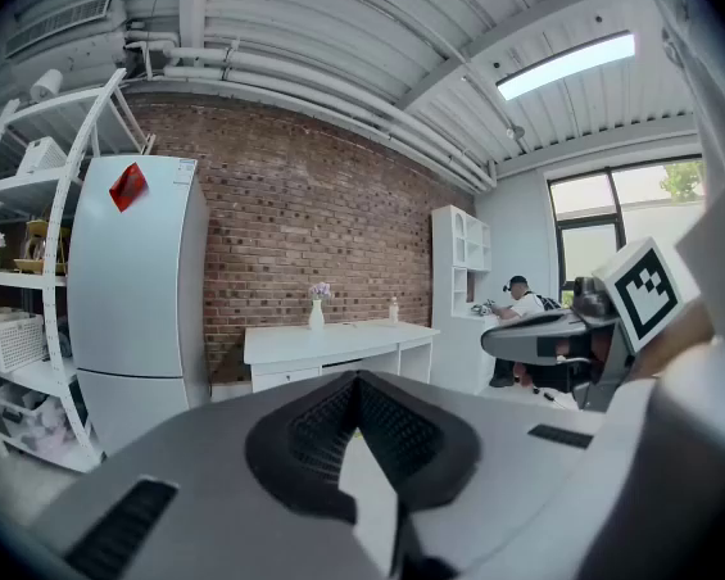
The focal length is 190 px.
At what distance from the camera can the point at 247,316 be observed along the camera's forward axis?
3.835 feet

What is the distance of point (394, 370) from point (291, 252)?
106.6cm

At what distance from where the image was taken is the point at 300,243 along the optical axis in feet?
4.419

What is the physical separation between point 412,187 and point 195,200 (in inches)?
78.47

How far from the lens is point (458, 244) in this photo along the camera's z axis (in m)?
1.920

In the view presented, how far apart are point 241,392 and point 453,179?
3316 millimetres

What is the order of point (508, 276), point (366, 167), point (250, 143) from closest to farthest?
point (250, 143) → point (366, 167) → point (508, 276)

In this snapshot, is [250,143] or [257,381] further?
[250,143]

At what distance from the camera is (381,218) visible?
68.16 inches

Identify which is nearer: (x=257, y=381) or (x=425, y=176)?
(x=257, y=381)

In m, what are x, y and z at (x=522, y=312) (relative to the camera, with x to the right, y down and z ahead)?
(1.583, 0.240, 1.609)

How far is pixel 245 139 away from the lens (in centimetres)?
104.8

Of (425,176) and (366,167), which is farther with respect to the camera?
(425,176)

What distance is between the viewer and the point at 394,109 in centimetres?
123.4

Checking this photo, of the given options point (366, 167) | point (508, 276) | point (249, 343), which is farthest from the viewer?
point (508, 276)

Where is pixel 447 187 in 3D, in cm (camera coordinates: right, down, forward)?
(116.3, -137.7, 231.8)

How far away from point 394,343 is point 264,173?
1.437 meters

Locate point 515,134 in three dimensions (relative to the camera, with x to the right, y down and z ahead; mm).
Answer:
(1509, -1493, 1266)

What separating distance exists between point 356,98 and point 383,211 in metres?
1.005

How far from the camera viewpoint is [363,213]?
5.334 feet

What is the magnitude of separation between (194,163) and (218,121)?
0.950 meters

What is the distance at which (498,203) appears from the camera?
243.0cm

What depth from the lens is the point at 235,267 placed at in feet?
3.663
